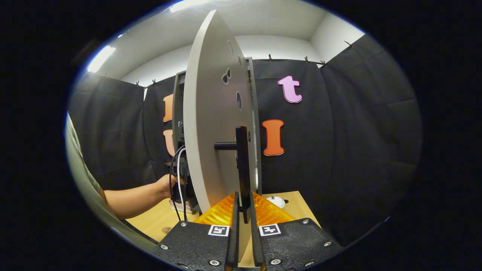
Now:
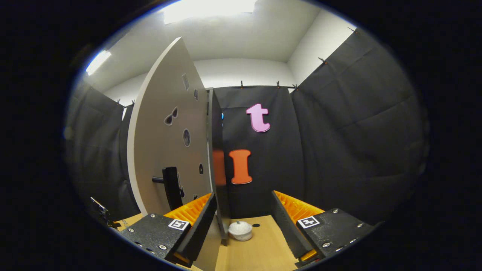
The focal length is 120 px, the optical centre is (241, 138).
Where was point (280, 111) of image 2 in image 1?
[310, 85]
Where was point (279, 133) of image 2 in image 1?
[310, 106]
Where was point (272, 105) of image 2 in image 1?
[303, 78]
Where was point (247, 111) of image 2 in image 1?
[279, 82]
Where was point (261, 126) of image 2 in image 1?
[293, 97]
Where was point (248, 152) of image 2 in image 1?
[281, 122]
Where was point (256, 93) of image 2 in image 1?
[285, 67]
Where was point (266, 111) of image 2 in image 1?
[298, 83]
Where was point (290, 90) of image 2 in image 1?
[318, 66]
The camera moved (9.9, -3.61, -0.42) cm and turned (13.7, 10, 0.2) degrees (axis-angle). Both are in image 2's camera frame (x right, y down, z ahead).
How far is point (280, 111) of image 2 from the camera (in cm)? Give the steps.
Match in image 1: (310, 85)
Lens distortion: too large to triangulate
Estimated depth: about 104.8 cm
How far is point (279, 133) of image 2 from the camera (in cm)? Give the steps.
Match in image 1: (310, 106)
Lens distortion: too large to triangulate
Estimated depth: about 100.2 cm
